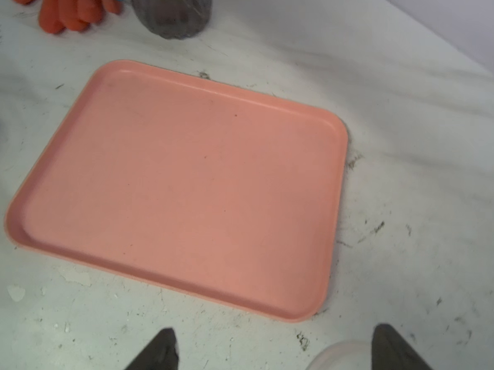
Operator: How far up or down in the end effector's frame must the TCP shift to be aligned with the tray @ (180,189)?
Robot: The gripper should go 50 millimetres down.
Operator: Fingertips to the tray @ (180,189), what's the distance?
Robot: 227 millimetres away.
